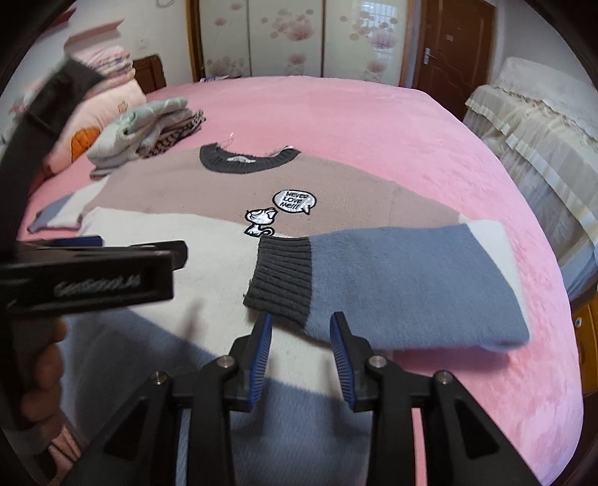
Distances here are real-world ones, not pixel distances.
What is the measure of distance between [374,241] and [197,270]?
165mm

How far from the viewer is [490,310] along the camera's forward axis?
4.97 inches

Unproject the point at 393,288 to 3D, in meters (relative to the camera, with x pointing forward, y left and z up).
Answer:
(0.167, -0.072, -0.023)

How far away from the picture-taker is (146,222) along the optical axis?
0.242 m

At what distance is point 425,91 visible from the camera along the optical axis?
71.29 inches

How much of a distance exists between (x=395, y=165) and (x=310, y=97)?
536mm

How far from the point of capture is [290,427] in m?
0.121

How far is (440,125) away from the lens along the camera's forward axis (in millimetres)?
509

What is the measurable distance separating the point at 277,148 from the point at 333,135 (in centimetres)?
12.0

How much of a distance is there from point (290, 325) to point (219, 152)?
0.319 meters

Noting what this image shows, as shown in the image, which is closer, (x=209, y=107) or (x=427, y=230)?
(x=427, y=230)

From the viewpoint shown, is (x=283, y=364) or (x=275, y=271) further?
(x=275, y=271)

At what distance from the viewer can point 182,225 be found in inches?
9.29

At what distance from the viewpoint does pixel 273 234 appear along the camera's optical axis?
225 mm

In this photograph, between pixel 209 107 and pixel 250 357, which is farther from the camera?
pixel 209 107

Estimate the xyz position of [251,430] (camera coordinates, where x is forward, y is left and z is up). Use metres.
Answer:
(0.119, 0.033, -0.114)

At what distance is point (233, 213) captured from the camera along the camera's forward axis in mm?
246

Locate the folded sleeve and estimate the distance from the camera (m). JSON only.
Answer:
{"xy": [392, 276], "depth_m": 0.173}
